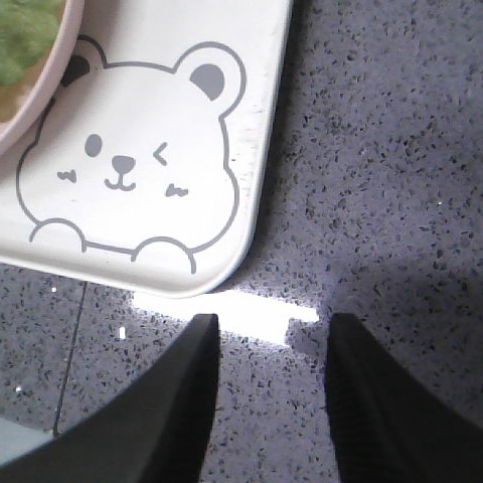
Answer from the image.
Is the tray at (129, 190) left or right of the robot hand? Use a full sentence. With the gripper as reference, the tray at (129, 190) sits to the left.
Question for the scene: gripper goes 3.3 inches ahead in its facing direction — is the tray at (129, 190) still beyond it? yes
